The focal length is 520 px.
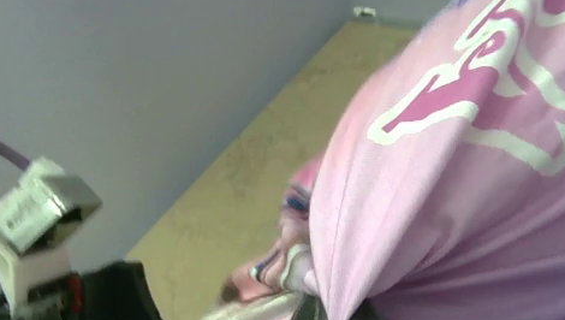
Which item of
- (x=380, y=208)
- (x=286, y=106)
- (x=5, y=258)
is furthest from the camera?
(x=286, y=106)

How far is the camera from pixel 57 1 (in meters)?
0.673

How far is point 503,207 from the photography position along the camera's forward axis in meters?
0.121

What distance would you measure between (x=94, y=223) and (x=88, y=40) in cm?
25.0

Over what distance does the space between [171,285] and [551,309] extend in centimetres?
59.5

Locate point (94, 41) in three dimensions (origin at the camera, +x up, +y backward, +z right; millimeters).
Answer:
(149, -706, -236)

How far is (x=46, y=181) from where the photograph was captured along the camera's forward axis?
29.3 centimetres

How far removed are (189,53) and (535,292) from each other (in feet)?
2.304

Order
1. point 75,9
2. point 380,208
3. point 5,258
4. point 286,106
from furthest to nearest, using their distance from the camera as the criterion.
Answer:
1. point 286,106
2. point 75,9
3. point 5,258
4. point 380,208

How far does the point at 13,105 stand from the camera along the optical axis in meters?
0.680

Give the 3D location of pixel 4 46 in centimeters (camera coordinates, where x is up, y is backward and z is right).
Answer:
(13.1, -65.8, -32.2)

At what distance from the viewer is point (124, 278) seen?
1.194 feet

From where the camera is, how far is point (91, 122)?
731 mm

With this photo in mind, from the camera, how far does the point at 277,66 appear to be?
85.2cm

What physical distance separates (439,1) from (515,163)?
642 millimetres

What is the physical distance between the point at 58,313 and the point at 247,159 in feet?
1.613

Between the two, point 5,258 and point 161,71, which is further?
point 161,71

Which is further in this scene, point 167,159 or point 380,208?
point 167,159

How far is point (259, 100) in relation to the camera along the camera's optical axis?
2.791 feet

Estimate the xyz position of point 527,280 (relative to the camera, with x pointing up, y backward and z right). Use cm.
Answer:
(-3.1, -12.4, 6.2)

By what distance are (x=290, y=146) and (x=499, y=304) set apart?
0.602 m

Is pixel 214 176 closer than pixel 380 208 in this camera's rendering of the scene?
No

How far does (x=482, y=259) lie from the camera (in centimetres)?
12.6
